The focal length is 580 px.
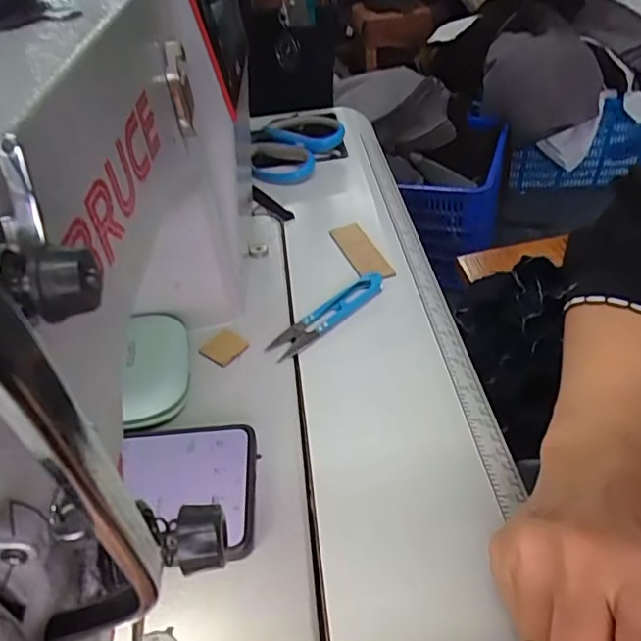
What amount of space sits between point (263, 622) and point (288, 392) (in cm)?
13.5

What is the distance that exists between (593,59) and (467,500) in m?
1.853

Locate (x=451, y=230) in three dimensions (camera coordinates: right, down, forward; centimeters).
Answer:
(33.4, -22.9, 147.1)

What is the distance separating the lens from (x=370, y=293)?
41.4cm

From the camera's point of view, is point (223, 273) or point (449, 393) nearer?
point (449, 393)

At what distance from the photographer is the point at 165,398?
342 millimetres

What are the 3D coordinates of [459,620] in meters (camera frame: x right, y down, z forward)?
(0.061, 0.131, 0.252)

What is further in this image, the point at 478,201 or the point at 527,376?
the point at 478,201

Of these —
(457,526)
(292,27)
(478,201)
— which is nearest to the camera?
(457,526)

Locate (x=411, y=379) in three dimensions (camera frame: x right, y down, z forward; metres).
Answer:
(0.056, 0.036, 0.355)

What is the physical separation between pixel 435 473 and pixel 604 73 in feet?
5.918

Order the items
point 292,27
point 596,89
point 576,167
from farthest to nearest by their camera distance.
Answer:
point 576,167 > point 596,89 > point 292,27

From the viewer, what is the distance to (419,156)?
1.573 m

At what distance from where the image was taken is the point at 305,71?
2.228ft

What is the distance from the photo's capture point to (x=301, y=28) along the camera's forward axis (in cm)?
63.4

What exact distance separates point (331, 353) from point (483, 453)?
116 mm

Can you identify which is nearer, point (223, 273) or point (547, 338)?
point (223, 273)

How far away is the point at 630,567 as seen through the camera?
19.1 centimetres

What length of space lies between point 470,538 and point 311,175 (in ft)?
1.243

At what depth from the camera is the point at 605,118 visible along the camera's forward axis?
176.0 cm

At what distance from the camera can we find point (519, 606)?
0.715 feet

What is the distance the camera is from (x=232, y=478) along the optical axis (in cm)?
30.0
